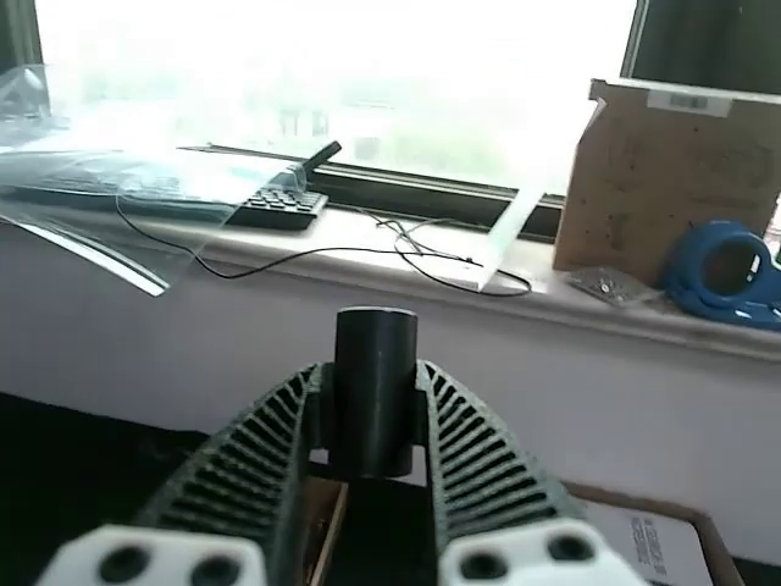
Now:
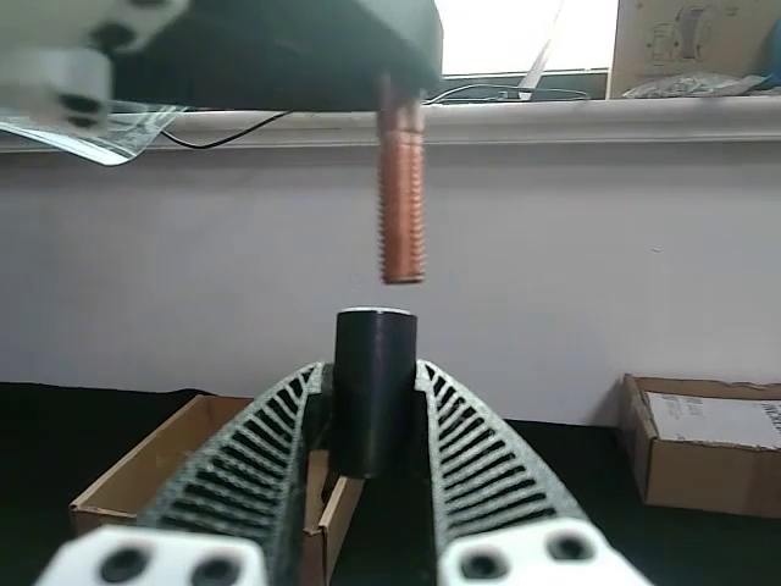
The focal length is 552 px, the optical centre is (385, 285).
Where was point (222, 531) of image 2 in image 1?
on the gripper
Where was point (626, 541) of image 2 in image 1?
out of view
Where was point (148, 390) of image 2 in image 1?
[163, 427]
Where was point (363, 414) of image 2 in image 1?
moved
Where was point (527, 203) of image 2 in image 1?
[480, 341]
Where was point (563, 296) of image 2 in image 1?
[499, 409]
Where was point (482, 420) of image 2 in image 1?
on the gripper
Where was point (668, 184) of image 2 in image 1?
[584, 348]
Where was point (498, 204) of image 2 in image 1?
[458, 337]
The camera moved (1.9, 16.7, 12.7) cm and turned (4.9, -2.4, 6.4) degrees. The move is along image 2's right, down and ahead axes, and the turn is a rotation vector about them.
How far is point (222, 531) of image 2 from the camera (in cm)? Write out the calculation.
In image 1: it moves with the camera, so can't triangulate
Depth by eye ≈ 8.3 cm
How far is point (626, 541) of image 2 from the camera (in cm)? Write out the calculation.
In image 1: out of view, so can't triangulate
Depth by eye ≈ 36.0 cm
